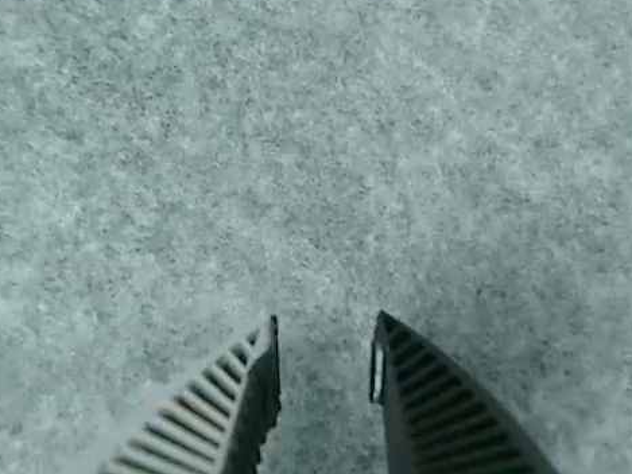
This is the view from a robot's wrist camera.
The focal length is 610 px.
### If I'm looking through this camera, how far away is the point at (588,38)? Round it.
It's 17 cm away.

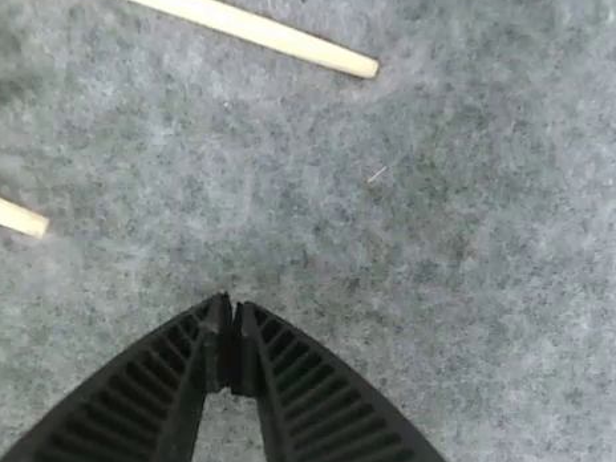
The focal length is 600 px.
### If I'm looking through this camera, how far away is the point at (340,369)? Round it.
It's 10 cm away.

